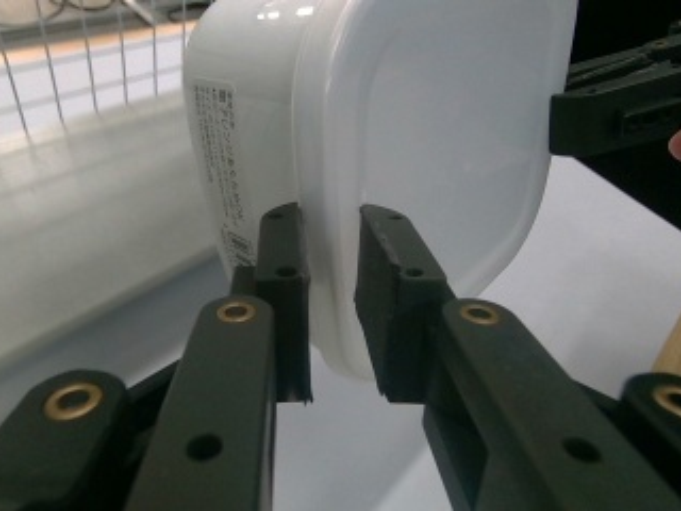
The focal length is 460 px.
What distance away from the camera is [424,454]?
25.3cm

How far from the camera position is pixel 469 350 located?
0.068m

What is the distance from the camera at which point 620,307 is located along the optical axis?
14.82 inches

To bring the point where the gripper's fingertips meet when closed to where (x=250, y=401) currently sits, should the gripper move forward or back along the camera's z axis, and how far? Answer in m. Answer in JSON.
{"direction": "back", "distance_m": 0.056}

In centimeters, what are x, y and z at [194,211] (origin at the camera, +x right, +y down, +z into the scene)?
(-9.6, -2.8, 29.5)

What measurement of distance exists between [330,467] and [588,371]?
19.7cm

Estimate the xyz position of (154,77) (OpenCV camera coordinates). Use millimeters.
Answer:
(-156, -149, 374)

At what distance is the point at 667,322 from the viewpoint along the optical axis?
38.0 cm

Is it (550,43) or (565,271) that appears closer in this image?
(550,43)

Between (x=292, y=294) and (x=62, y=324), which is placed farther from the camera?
(x=62, y=324)

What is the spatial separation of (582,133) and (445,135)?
0.179 feet

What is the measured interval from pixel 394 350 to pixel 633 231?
44.7 centimetres

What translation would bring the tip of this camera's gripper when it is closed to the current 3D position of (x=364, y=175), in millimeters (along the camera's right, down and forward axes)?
(6, -23, 13)

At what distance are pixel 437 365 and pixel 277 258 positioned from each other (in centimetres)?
3.6

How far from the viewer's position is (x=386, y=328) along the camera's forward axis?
8.8 centimetres

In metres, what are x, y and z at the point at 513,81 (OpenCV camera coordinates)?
(0.061, -0.062, 0.169)

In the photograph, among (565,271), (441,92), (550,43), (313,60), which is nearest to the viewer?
(313,60)

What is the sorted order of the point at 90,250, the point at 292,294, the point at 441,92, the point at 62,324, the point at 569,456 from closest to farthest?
the point at 569,456
the point at 292,294
the point at 441,92
the point at 62,324
the point at 90,250

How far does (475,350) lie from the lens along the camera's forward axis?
68 mm

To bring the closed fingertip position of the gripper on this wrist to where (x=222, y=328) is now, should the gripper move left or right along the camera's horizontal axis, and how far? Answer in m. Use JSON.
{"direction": "left", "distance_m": 0.018}

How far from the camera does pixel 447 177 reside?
167 millimetres

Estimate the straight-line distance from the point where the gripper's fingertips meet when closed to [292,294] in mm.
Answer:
30

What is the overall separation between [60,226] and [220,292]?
0.333ft

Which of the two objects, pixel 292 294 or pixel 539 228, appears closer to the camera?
pixel 292 294

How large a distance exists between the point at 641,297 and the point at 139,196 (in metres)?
0.392

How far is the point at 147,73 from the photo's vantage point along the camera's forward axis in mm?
395

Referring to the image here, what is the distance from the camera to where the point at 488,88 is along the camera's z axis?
164mm
